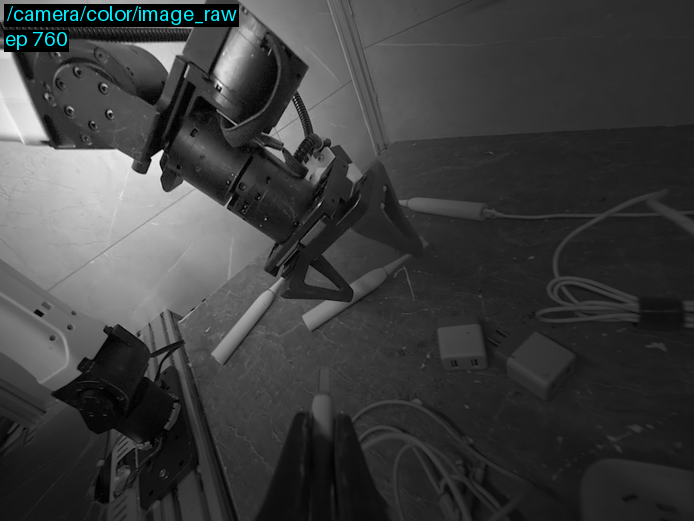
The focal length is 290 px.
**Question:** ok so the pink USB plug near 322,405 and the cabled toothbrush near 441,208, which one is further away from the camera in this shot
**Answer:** The cabled toothbrush.

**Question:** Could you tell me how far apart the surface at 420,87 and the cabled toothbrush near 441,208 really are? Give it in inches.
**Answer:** Estimated: 15.1 in.

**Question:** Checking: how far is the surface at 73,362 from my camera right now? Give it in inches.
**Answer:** I'd say 11.3 in.

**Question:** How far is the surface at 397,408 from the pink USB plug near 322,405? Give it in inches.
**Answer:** Straight line: 9.1 in.

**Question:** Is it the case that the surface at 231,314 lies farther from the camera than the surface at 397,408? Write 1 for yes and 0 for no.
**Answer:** 1

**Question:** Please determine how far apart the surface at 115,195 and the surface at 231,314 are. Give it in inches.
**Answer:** It comes to 12.7 in.

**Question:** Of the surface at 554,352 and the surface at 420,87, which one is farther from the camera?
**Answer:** The surface at 420,87 is the more distant one.

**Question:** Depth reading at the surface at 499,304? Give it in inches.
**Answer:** 13.3 in from the camera.

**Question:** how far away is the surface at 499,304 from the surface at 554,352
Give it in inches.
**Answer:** approx 3.4 in

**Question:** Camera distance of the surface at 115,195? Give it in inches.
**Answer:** Somewhere near 21.3 in.

